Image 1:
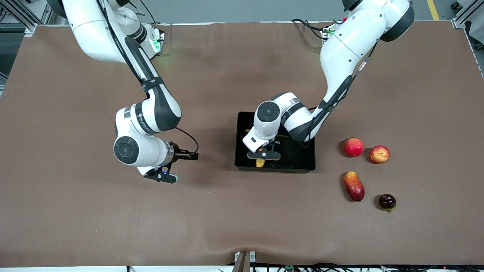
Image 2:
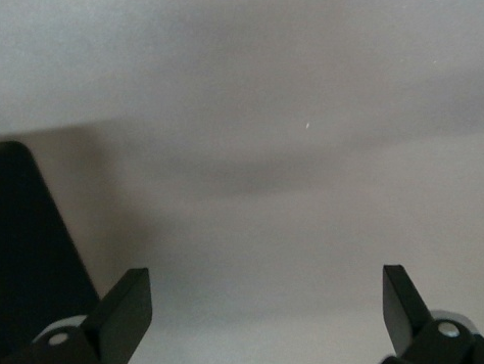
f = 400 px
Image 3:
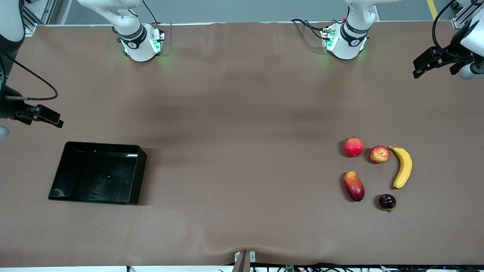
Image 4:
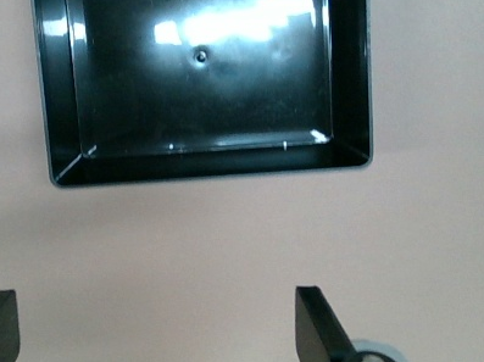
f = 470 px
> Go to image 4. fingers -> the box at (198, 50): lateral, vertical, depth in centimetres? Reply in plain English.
The TCP reaches the box at (198, 50) after a tool-frame translation of 2.6cm to the right, 10.1cm up and 39.7cm forward.
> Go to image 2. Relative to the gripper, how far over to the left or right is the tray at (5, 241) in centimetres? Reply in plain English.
I need to move sideways to line up with the tray at (5, 241), and the move is 18.3cm to the left.
